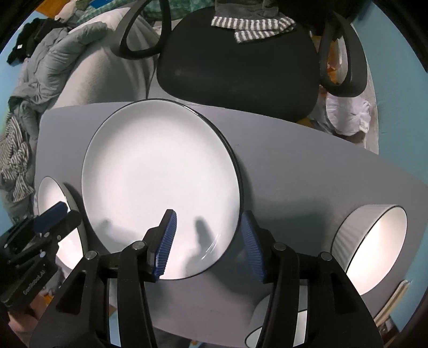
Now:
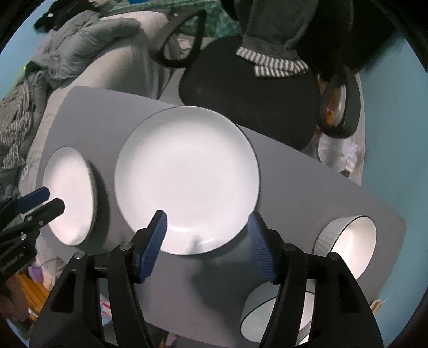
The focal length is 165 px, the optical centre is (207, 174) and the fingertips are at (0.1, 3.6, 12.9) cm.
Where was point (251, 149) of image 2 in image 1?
[219, 140]
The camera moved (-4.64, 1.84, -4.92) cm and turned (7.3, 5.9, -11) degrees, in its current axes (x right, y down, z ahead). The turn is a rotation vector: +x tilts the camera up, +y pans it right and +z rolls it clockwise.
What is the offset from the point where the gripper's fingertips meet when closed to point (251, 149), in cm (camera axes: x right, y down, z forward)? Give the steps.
In image 1: (219, 140)
Lens distortion: small
With the camera's turn undone = (219, 140) rotated by (-7.3, -5.9, 11) degrees = (206, 163)
Shift in x = 206 - 251 = -45 px
Pixels from centre = 206 - 207 = -1 px
Depth = (focal length * move right - pixels from centre * move ahead) / shift = (165 * (-4.64) - (-1) * (-4.92)) / (-45) = (-765.6 - 4.92) / (-45) = -770.52 / (-45) = 17.1 cm
Right of the camera = (x - centre x) * depth / focal length = (251 - 207) * 17.1 / 165 = 4.6 cm
Down from the camera = (y - centre y) * depth / focal length = (149 - 174) * 17.1 / 165 = -2.6 cm
Offset = (right, down, depth) - fingertips = (4.6, -2.6, 17.1) - (0.1, 3.6, 12.9) = (4.5, -6.2, 4.2) cm
Would the fingertips close on that exact spot? no
